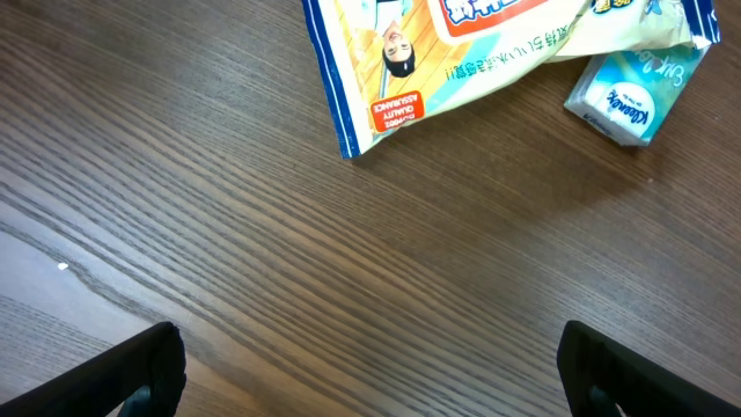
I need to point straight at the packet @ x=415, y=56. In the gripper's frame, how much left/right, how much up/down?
right 2.4 centimeters, up 5.7 centimeters
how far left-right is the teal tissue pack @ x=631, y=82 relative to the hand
right 15.6 centimeters
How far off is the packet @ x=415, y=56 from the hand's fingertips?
15.8 centimeters
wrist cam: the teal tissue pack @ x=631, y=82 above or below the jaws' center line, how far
up 4.2 centimeters
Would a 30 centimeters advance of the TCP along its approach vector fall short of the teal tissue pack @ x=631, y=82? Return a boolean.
false
